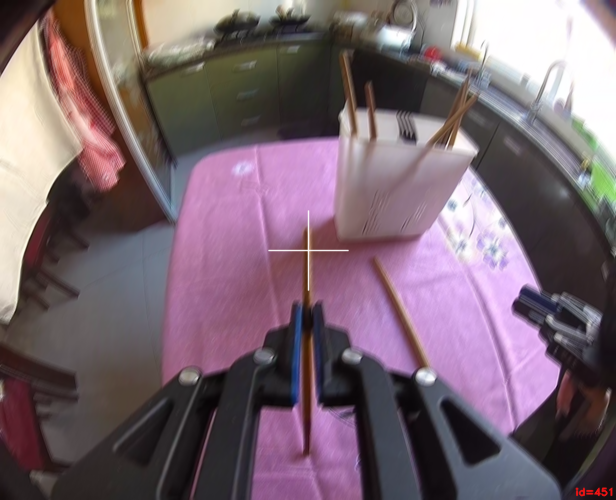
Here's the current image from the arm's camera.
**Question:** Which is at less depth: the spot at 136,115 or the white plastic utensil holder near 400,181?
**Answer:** The white plastic utensil holder near 400,181

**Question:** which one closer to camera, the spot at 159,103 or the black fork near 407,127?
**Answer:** The black fork near 407,127

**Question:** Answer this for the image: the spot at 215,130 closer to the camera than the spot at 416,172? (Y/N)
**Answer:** N

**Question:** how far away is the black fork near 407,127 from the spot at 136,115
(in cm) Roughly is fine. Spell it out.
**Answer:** One hundred thirty-one centimetres

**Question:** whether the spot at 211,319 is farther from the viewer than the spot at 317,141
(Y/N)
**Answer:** N

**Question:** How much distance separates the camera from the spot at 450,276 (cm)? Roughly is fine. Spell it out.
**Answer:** Twenty-eight centimetres

